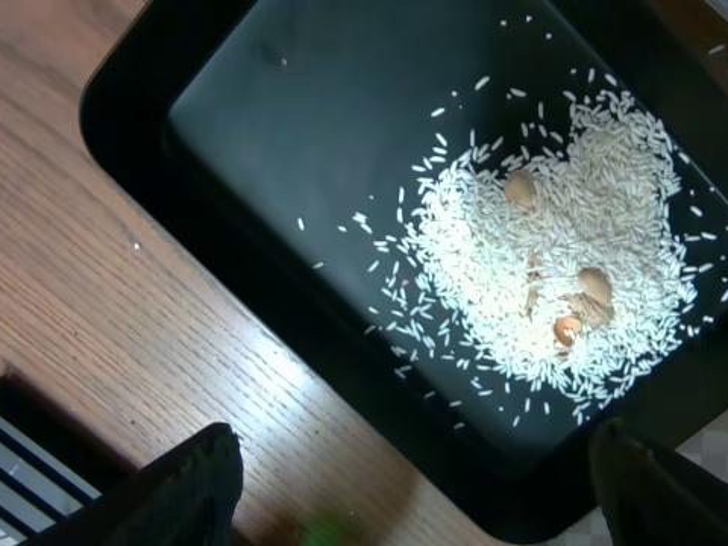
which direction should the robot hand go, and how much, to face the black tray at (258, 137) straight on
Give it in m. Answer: left by 0.07, up by 0.03
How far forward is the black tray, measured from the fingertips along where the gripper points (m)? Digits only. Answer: 0.16
